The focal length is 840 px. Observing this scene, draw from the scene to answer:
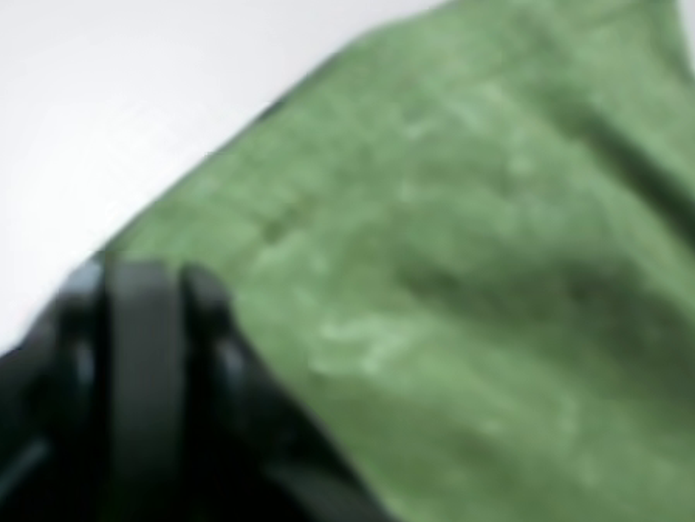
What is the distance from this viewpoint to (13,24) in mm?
148

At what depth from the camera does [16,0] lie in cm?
15.0

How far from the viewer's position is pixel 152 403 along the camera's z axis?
9.5 centimetres

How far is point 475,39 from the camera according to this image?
0.208 metres

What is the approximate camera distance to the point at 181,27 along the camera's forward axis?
0.553 ft

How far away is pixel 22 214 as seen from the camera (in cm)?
13.8

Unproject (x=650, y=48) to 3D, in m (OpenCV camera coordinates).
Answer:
(0.070, -0.050, 0.238)

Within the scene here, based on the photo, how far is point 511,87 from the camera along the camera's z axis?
0.208 metres

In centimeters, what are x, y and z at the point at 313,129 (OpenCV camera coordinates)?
(-0.8, -2.6, 17.5)

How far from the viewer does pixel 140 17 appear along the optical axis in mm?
164

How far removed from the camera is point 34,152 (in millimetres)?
143
